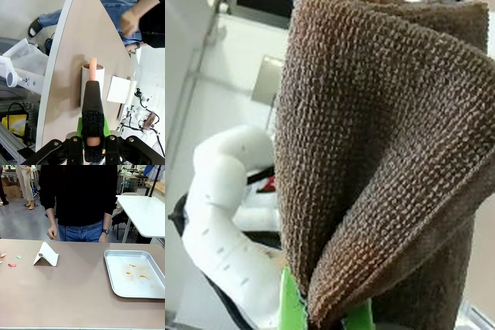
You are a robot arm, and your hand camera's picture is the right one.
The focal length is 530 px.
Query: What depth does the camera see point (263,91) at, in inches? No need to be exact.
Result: 241in
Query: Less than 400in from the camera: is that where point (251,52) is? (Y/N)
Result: Y
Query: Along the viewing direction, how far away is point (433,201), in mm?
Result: 112mm
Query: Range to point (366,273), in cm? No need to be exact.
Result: 11cm
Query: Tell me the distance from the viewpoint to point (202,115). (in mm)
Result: 6102mm
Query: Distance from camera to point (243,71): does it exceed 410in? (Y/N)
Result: N
